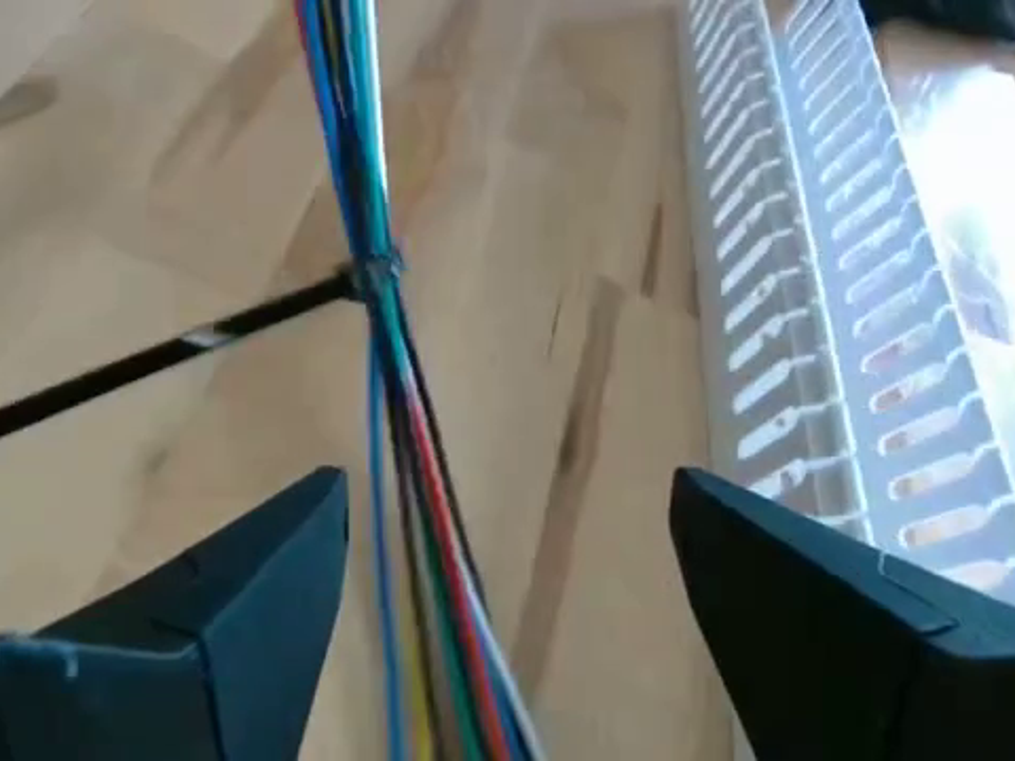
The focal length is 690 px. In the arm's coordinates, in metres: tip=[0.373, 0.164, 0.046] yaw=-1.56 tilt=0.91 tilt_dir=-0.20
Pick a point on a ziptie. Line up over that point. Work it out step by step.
Ziptie: at (91, 392)
Spot straight below the gripper: (429, 585)
Offset right in the image ≈ -0.082 m
Offset up in the image ≈ 0.038 m
Image right, in the arm's axes = (cos(yaw), sin(yaw)) = (cos(-1.56), sin(-1.56)) = (0.011, -1.000)
Image up, in the arm's axes = (-sin(yaw), cos(yaw)) = (1.000, 0.011)
Move = offset right × image right + offset up × image up = -0.082 × (0.011, -1.000) + 0.038 × (1.000, 0.011) = (0.037, 0.082) m
Goal = tip + move = (0.373, 0.164) + (0.037, 0.082) = (0.410, 0.246) m
Distance to move = √(0.037² + 0.082²) = 0.090 m
Already lined up (within 0.02 m)? 0.090 ≥ 0.02, so no
